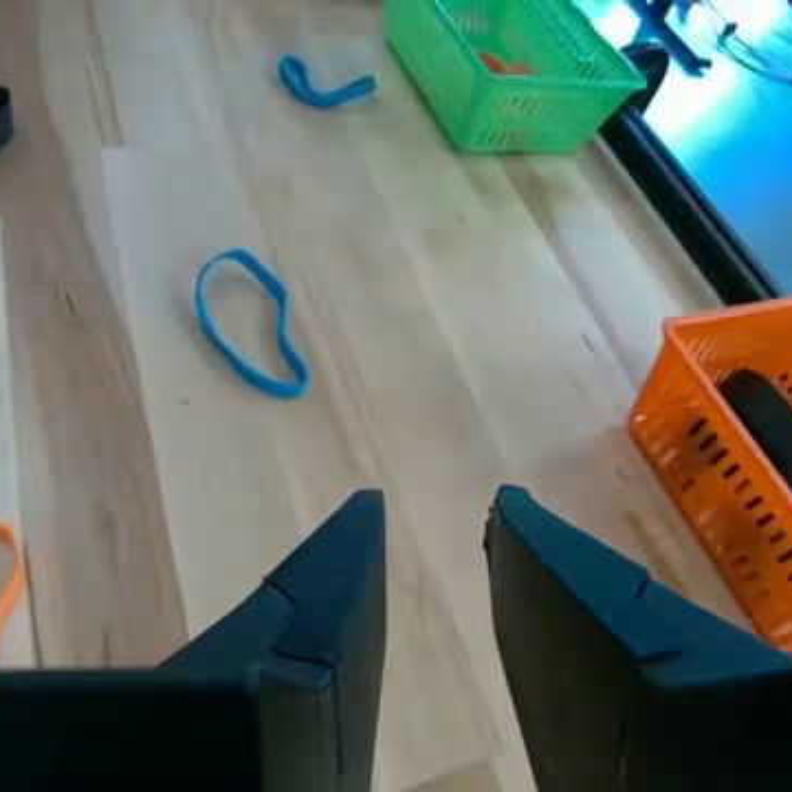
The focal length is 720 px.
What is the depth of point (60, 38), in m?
0.375
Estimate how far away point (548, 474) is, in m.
0.297
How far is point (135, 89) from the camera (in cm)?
36.8
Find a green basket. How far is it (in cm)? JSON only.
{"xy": [537, 111], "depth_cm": 40.0}
